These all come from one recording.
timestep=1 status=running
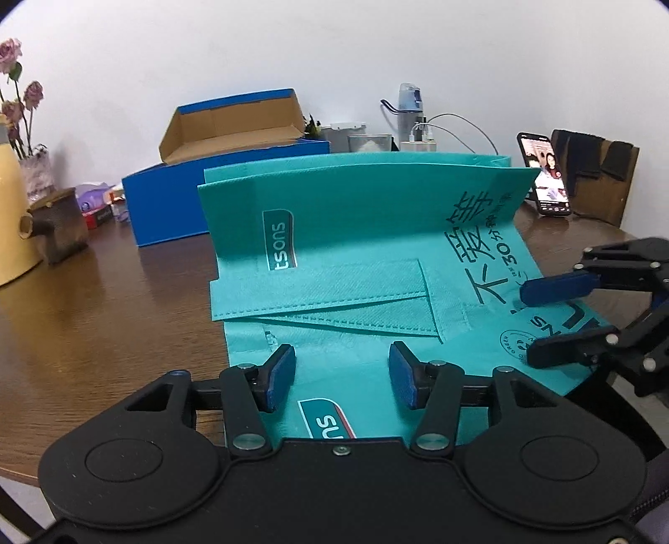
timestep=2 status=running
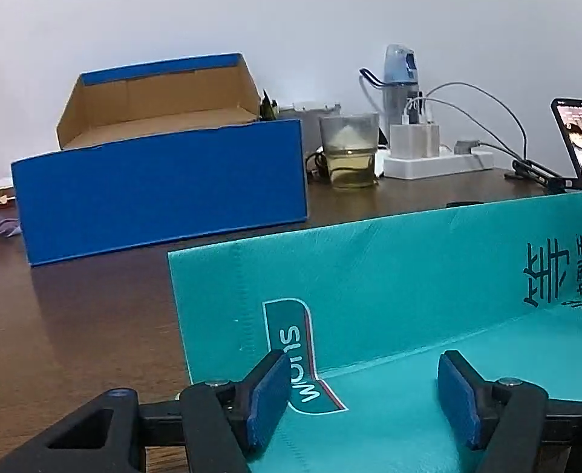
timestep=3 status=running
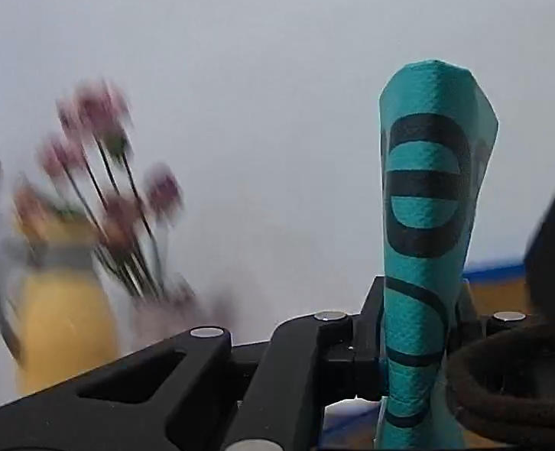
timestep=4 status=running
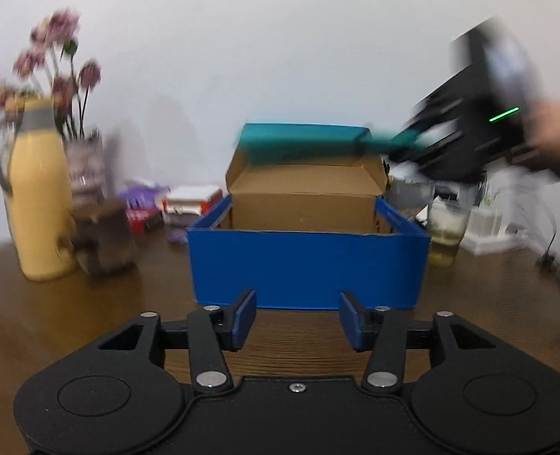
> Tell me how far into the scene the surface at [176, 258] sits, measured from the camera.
0.462 metres
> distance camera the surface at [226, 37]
0.661 metres
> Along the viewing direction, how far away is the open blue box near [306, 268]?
0.312 metres
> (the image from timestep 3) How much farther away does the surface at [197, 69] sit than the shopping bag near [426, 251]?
1.008 metres
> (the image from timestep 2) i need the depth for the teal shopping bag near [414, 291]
0.179 metres
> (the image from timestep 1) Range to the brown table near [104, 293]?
0.268 metres
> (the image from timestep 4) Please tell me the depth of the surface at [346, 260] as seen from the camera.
0.304 metres
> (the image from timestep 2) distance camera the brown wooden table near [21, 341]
0.245 metres
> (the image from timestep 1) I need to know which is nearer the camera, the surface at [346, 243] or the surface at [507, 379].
The surface at [507, 379]
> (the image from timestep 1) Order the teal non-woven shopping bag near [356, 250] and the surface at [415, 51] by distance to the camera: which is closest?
The teal non-woven shopping bag near [356, 250]
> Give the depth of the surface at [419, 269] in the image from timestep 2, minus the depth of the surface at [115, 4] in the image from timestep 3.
-1.132 metres
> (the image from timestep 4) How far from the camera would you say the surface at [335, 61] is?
0.661 metres
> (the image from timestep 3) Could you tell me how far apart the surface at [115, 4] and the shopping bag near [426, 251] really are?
1.400 metres
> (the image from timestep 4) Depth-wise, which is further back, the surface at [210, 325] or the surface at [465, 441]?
The surface at [210, 325]
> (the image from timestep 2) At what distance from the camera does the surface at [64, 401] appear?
0.183 metres
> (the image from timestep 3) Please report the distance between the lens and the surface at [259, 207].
0.995 metres
